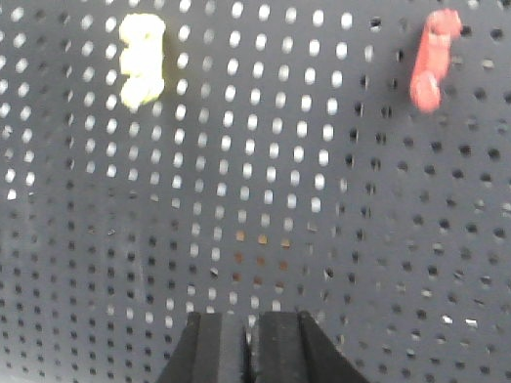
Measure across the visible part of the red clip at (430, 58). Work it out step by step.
Physical size ≈ 1.8 cm
Edge pixels: (417, 55), (448, 63)
Size in the image = √((448 − 417)² + (63 − 55)²) = 32 px
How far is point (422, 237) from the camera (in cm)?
30.8
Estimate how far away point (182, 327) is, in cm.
37.5
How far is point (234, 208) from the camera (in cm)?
33.2
